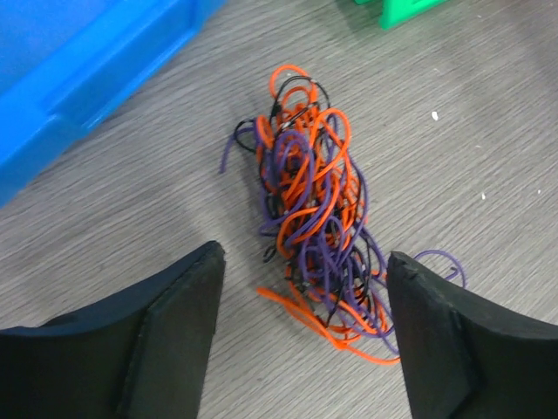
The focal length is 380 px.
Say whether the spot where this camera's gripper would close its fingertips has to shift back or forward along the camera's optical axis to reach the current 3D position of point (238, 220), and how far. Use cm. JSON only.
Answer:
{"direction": "forward", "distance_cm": 4.8}

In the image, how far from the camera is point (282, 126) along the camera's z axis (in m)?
0.171

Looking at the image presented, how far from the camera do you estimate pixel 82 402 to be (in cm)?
6.3

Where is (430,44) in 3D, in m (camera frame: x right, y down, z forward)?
(0.097, -0.105, 0.232)

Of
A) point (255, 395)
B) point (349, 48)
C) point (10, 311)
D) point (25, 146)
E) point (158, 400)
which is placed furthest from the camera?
point (349, 48)

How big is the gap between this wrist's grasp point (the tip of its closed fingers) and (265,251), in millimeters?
53

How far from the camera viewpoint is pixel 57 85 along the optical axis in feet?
0.430

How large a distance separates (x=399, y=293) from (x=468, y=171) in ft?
0.489

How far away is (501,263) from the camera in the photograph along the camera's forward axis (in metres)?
0.236

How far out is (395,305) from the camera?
127mm

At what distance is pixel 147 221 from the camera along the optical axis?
187 mm

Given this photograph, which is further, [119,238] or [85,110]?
[119,238]

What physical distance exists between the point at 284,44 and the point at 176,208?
10.7 centimetres

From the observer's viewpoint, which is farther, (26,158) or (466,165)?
(466,165)

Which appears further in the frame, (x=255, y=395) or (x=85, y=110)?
(x=255, y=395)

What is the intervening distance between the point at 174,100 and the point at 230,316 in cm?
11.2

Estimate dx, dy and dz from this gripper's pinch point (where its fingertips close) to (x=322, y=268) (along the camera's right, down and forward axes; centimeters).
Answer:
(1.0, 0.8, 2.2)

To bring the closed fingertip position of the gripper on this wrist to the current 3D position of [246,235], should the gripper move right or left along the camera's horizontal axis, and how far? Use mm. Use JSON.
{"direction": "left", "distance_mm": 27}

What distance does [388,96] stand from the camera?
8.77 inches

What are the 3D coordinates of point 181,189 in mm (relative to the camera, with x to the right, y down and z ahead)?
(-48, -10, 192)

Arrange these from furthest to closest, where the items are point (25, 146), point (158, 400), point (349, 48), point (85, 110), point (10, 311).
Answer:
point (349, 48), point (10, 311), point (85, 110), point (25, 146), point (158, 400)

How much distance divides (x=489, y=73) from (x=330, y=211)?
0.571ft

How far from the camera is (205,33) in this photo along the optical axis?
0.654ft

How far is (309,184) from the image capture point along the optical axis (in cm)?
16.0

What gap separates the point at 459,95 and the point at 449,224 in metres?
0.085

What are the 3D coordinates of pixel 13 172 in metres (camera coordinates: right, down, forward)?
(-0.091, -0.013, 0.137)
